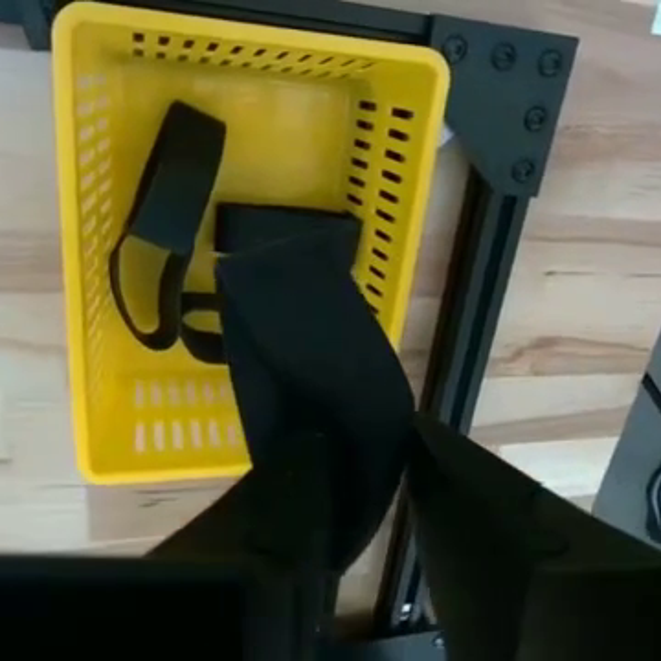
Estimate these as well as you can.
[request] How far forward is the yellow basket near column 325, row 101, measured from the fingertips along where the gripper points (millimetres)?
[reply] around 149 mm
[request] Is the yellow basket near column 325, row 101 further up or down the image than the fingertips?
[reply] up
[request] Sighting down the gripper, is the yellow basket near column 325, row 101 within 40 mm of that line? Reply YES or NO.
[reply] NO
